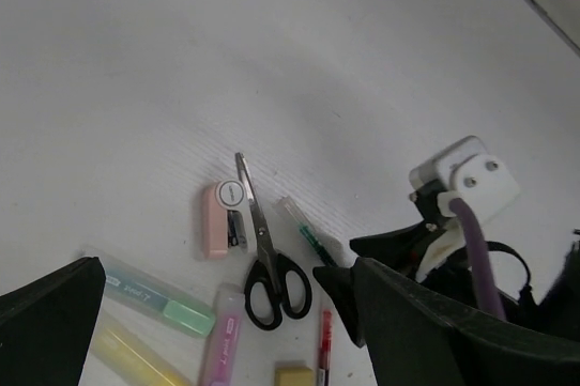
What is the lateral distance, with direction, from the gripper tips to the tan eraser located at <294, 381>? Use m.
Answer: It comes to 0.051 meters right.
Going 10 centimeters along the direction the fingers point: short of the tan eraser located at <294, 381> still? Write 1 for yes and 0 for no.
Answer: 0
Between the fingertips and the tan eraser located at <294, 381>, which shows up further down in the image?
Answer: In the image, the tan eraser located at <294, 381> appears further down.
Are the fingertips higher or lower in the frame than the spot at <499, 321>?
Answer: The fingertips are higher in the frame.
